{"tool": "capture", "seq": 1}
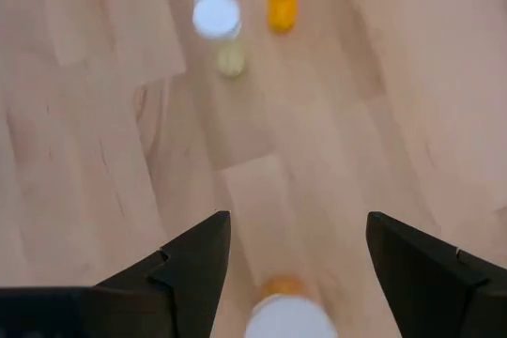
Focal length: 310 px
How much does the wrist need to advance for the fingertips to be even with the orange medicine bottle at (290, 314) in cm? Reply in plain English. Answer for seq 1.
It's 1.9 cm.
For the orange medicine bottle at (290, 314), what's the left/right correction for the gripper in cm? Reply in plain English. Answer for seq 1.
0.2 cm to the left, roughly.
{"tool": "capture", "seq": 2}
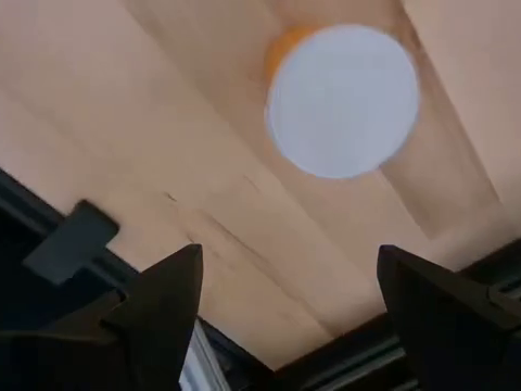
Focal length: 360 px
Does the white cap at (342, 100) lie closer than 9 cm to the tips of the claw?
yes
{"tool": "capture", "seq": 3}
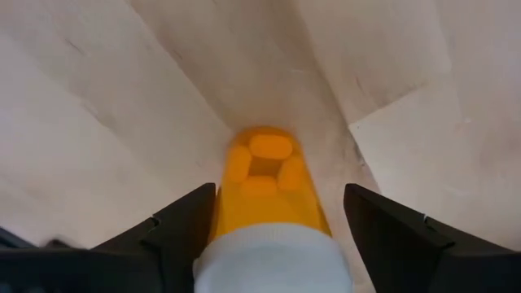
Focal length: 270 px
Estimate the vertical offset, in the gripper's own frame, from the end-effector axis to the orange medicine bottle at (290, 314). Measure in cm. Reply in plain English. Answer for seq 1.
Around 6.3 cm down, I think.
